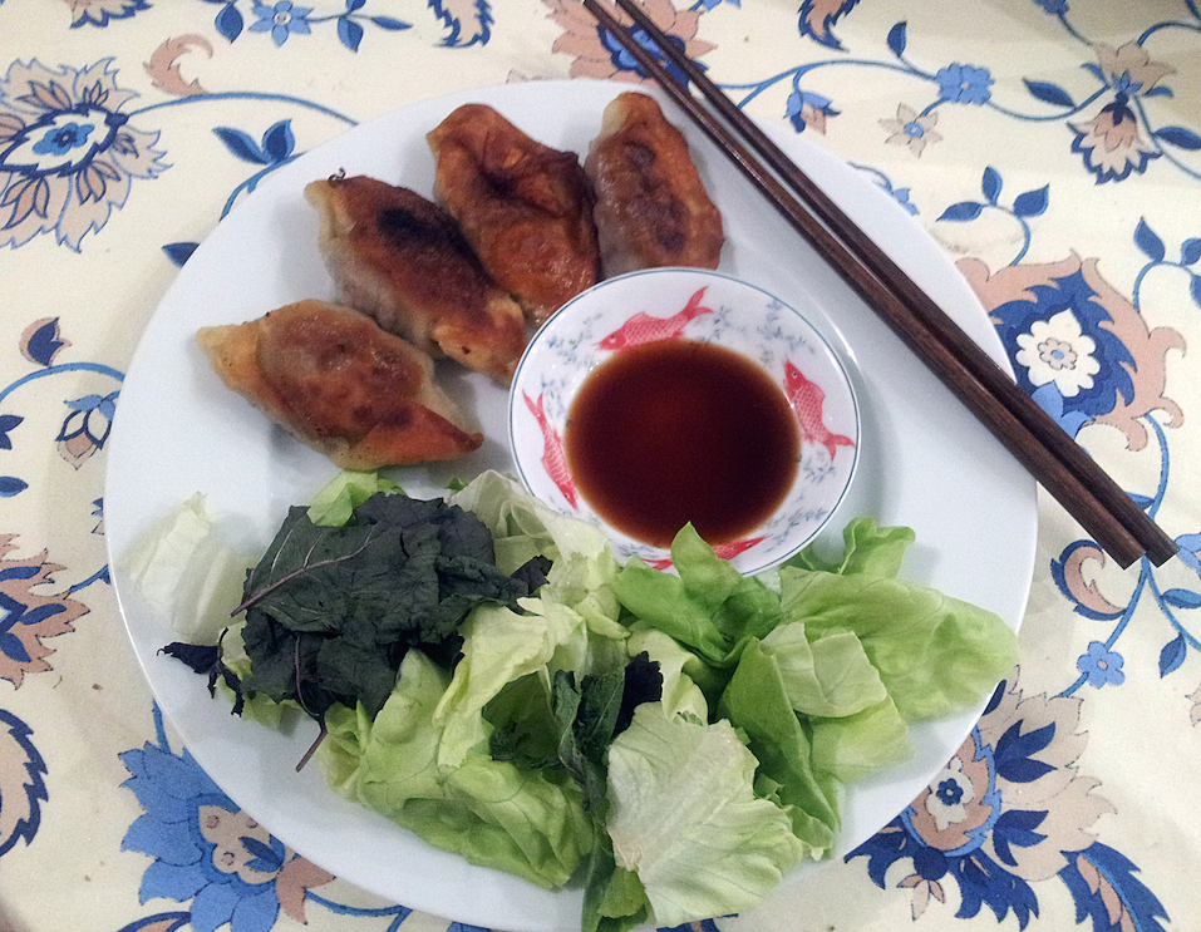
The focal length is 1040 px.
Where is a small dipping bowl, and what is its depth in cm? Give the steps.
Position in the image: (661, 334)
Edge pixels: (518, 366), (857, 444)
Apparent span = sqrt((857 - 518)**2 + (444 - 366)**2) = 348 px
Real span ~ 9.6 cm
Distance from the camera = focal length * real span / apparent span = 1040 * 9.6 / 348 = 28.7 cm
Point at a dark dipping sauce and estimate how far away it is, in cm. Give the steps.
Position in the image: (682, 443)
Edge pixels: (566, 428), (797, 455)
Apparent span = sqrt((797 - 566)**2 + (455 - 428)**2) = 233 px
Real span ~ 6.5 cm
Distance from the camera = focal length * real span / apparent span = 1040 * 6.5 / 233 = 29.0 cm
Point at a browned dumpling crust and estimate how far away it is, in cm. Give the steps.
Position in the image: (339, 385)
Edge pixels: (203, 328), (477, 445)
Apparent span = sqrt((477 - 203)**2 + (445 - 328)**2) = 298 px
Real span ~ 8.0 cm
Distance from the camera = focal length * real span / apparent span = 1040 * 8.0 / 298 = 27.9 cm
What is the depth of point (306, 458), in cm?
28.5
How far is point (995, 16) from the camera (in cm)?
36.2
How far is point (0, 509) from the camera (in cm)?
29.6
